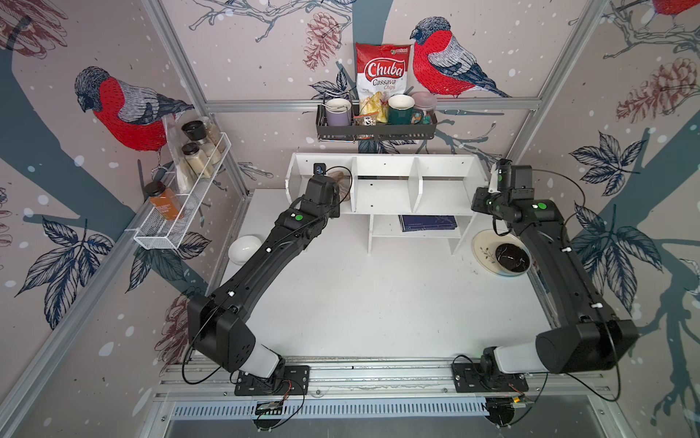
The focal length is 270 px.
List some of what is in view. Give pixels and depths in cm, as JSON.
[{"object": "black small bowl", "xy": [508, 256], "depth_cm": 96.2}, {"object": "red Chuba chips bag", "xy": [382, 68], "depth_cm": 79.6}, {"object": "small candy packet", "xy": [370, 120], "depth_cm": 85.9}, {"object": "clear plastic bag", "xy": [173, 126], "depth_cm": 73.8}, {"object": "pink lidded clear jar", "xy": [426, 101], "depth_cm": 86.3}, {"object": "purple mug", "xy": [337, 110], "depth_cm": 81.6}]
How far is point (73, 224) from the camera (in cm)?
53.4
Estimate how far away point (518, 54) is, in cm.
85.1
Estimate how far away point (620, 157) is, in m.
0.69
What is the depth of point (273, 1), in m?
0.75
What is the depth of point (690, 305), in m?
0.55
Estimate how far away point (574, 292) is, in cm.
43.0
